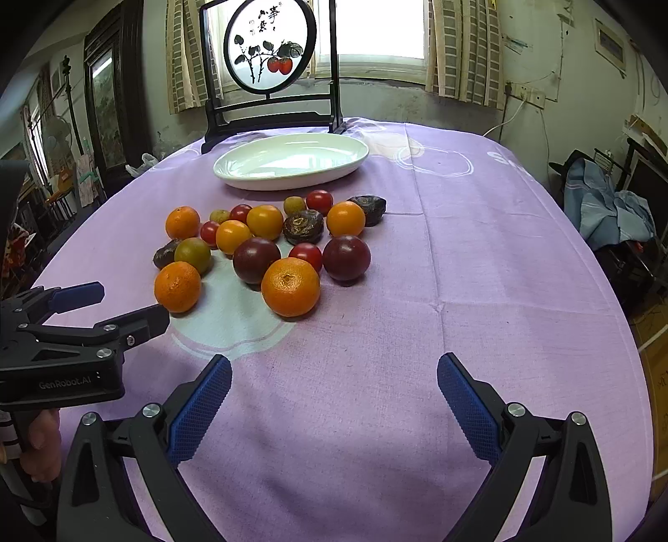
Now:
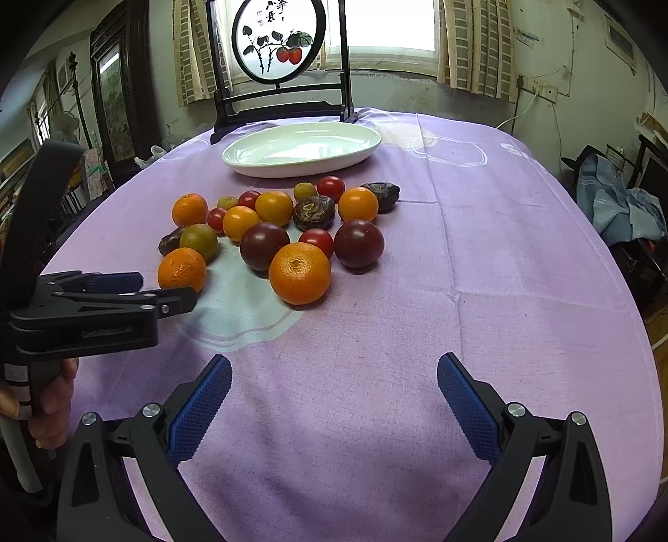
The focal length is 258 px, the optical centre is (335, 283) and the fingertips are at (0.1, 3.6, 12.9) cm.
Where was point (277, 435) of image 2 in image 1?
[273, 440]
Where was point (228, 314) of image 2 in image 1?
[222, 326]
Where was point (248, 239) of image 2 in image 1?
[241, 254]
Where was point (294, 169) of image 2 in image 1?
[284, 182]
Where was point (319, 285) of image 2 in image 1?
[308, 299]
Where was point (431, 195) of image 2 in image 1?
[417, 207]
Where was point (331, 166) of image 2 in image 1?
[320, 179]
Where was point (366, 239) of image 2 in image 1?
[353, 253]
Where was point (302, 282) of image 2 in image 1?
[293, 296]
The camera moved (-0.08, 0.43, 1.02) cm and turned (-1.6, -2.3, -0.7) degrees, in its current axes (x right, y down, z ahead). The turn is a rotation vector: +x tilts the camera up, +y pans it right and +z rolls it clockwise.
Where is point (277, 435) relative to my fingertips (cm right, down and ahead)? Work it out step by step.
In image 1: (273, 440)
Lens distortion: too large to triangulate
Depth by eye ~ 12.1 cm
Right of the camera ~ -3.1 cm
Down from the camera ~ 8.3 cm
Offset = (right, down, depth) - fingertips = (-3.1, 8.3, 12.1) - (0.1, 3.6, 12.9) = (-3.2, 4.7, -0.8) cm
Would the fingertips close on that exact spot? no
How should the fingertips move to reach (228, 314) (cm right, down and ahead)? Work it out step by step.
In image 1: (222, 326)
Lens distortion: small
Without the rotation = (222, 326) rotated by (1.6, 2.3, 0.7) degrees = (234, 317)
Parallax in x = 234 - 228 = 6 px, too small to triangulate
Depth by eye ~ 17.9 cm
Right of the camera ~ -8.0 cm
Down from the camera ~ 2.2 cm
Offset = (right, down, depth) - fingertips = (-8.0, 2.2, 17.9) - (0.1, 3.6, 12.9) = (-8.1, -1.4, 5.0) cm
Would the fingertips close on that exact spot? no
